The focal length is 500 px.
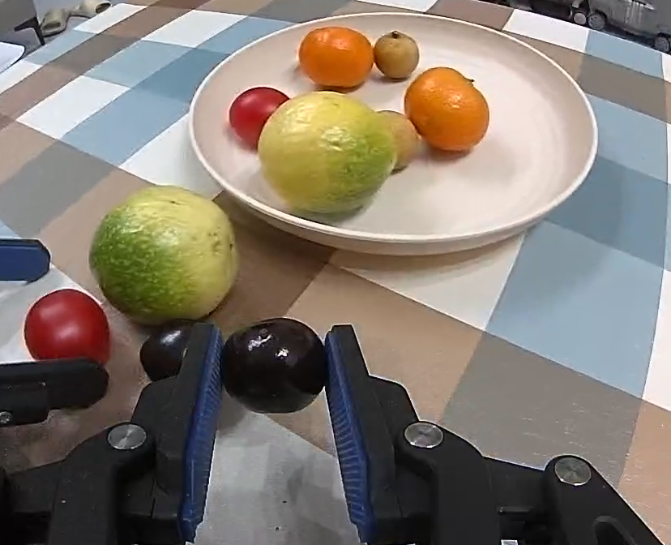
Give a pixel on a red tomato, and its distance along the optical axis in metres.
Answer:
[67, 326], 0.143 metres

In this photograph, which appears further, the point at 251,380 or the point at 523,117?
the point at 523,117

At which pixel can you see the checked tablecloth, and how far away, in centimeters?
(612, 310), 17.6 centimeters

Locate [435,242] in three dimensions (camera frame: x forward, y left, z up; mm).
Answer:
(170, -35, 10)

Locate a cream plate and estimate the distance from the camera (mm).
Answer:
[547, 115], 243 mm

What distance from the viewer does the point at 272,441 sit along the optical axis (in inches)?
5.95

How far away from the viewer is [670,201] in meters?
0.212

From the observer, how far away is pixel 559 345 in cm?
16.9

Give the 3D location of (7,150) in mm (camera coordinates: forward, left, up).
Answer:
(267, 214, 77)

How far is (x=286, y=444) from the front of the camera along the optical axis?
0.494 ft

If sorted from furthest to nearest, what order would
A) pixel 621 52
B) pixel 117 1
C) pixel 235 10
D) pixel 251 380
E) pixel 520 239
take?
pixel 117 1 → pixel 235 10 → pixel 621 52 → pixel 520 239 → pixel 251 380

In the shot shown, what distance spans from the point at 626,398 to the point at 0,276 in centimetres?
24.7

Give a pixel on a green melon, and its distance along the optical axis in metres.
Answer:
(164, 255), 0.148 metres

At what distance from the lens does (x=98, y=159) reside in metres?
0.254

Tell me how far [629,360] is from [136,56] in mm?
381

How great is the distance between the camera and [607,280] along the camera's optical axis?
0.607 feet

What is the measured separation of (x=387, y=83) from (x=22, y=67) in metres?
0.330

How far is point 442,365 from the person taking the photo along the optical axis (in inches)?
6.58

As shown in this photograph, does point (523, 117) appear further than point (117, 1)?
No

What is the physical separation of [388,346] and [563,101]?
16.7cm

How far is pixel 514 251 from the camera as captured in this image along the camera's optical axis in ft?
0.651

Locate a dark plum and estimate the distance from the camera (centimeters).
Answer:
[167,350], 14.6 centimeters
